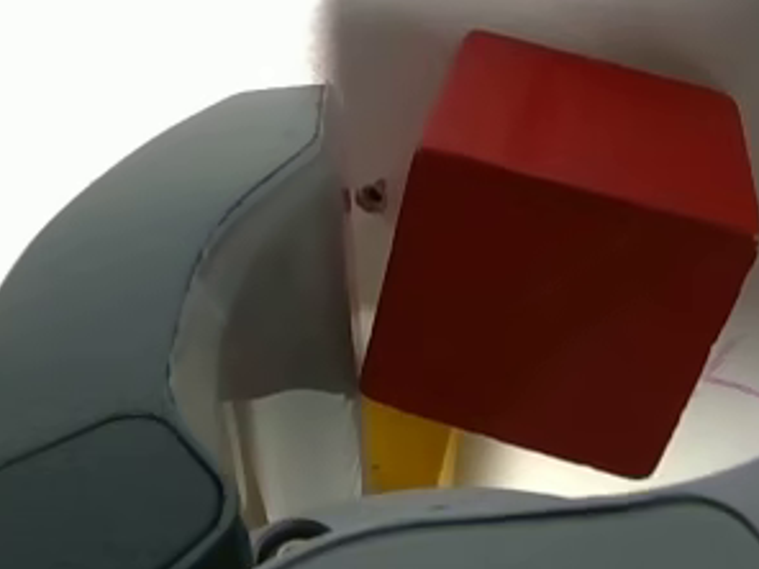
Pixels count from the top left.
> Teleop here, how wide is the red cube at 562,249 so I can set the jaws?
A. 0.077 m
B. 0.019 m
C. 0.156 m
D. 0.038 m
D
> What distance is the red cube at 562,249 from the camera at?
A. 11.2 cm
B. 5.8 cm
A
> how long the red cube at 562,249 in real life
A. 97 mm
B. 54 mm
B
